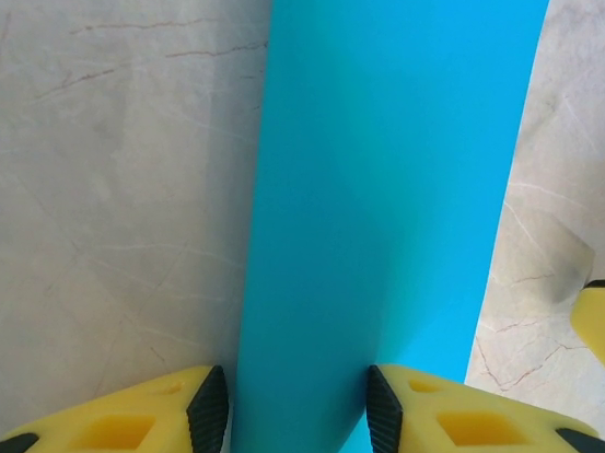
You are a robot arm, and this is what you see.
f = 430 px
the surface at 416,84 camera range - 9.2 cm
the surface at 46,348 distance to camera - 7.2 cm
farthest of the surface at 551,428 and the surface at 223,439 - the surface at 223,439
camera depth of the paper near 395,178 - 9.5 cm
the surface at 1,290 / the paper near 395,178 distance - 7.7 cm
distance the surface at 46,348 to the surface at 416,84 - 8.8 cm
